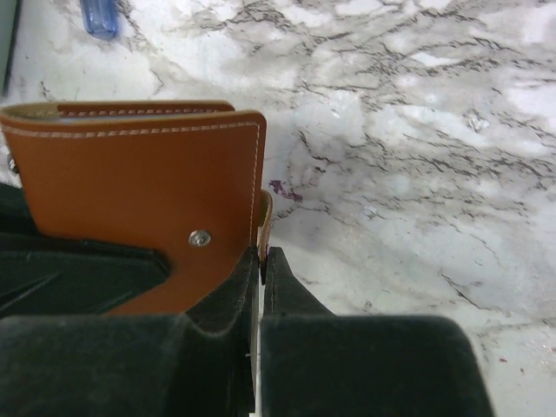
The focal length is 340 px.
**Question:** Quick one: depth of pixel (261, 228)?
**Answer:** 151 mm

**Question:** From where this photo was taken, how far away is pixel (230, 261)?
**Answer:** 147 mm

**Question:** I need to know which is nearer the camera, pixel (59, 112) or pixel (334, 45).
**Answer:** pixel (59, 112)

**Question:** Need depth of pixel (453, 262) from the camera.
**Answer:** 177 mm

